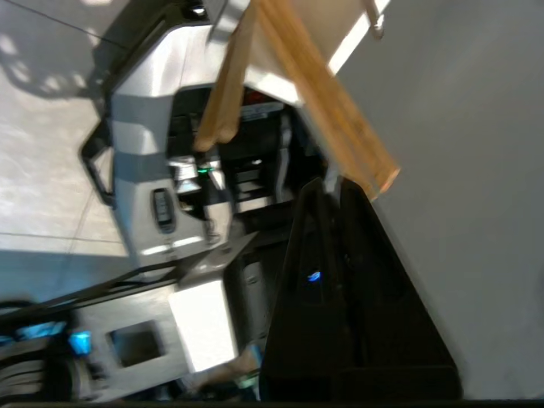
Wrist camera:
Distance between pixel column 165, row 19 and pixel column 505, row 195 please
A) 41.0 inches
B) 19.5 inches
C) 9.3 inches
B)

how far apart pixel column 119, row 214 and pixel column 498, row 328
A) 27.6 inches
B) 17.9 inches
A)

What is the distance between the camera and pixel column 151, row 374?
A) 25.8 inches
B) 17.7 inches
B)

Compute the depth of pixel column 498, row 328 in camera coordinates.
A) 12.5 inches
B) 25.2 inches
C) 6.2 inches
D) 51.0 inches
C)

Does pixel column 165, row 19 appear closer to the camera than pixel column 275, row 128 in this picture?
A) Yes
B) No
A)

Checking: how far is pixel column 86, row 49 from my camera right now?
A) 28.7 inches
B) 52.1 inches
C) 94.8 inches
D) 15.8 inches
A)

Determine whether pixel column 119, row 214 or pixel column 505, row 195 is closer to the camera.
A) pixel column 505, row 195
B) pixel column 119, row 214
A)

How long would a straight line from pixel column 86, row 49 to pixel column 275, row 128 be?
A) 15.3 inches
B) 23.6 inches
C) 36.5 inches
A)

